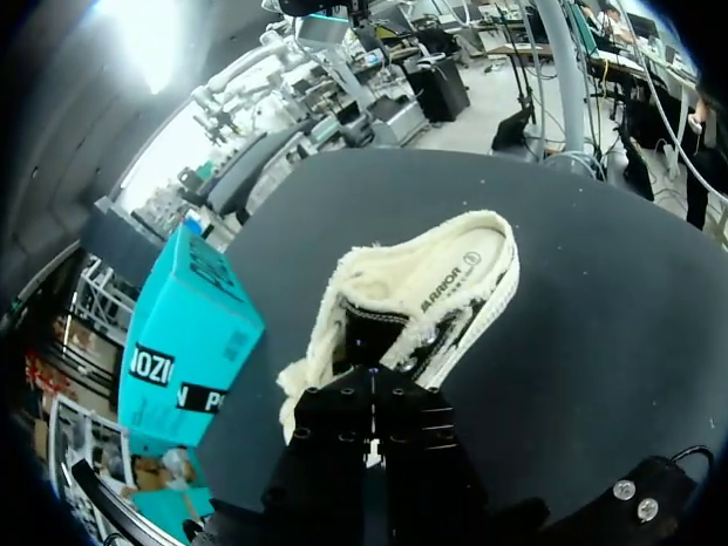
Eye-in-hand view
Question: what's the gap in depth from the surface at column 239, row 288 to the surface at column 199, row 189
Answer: The surface at column 199, row 189 is farther by 3548 mm.

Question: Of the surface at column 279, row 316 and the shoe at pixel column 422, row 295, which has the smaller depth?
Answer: Closer: the shoe at pixel column 422, row 295

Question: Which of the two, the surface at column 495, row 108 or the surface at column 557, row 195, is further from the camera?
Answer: The surface at column 495, row 108 is the more distant one.

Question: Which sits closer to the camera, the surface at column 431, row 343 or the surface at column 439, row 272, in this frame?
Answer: Closer: the surface at column 431, row 343

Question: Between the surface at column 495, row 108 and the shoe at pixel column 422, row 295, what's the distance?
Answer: I'd say 2350 mm.

